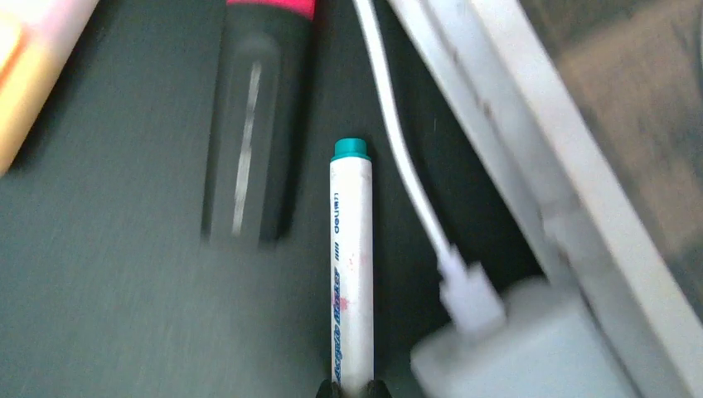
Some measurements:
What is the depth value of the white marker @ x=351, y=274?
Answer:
The distance from the camera to the white marker @ x=351, y=274 is 0.105 metres.
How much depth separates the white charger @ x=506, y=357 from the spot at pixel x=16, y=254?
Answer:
The additional distance from the camera to the spot at pixel x=16, y=254, beyond the white charger @ x=506, y=357, is 0.021 metres.
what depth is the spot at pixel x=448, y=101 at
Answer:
The spot at pixel x=448, y=101 lies at roughly 0.122 metres from the camera.
